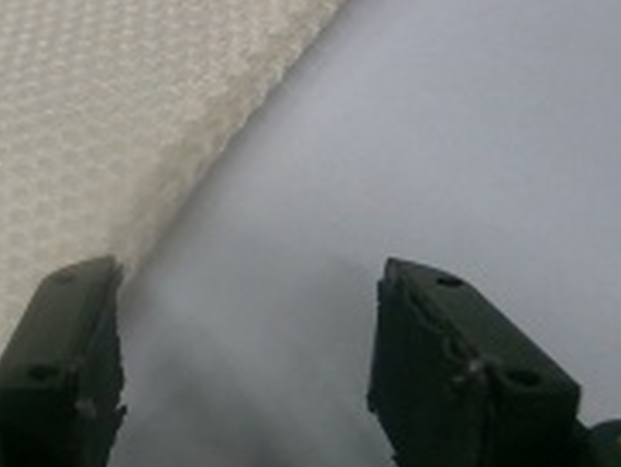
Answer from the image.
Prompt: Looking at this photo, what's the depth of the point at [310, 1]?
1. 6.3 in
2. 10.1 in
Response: 1

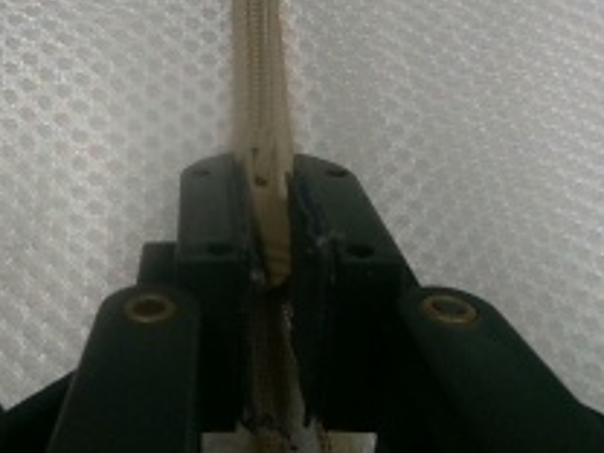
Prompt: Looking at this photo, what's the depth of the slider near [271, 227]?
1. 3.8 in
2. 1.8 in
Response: 1

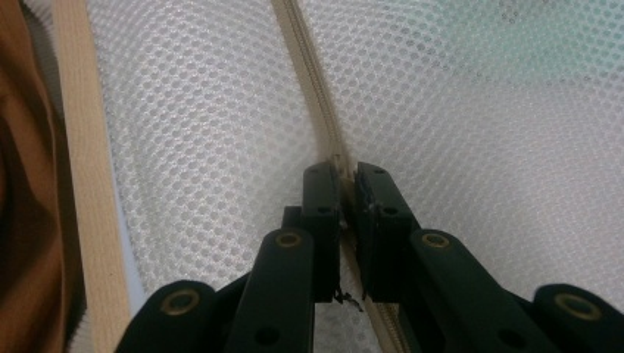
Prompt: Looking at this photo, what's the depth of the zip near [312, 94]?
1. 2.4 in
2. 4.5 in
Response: 2

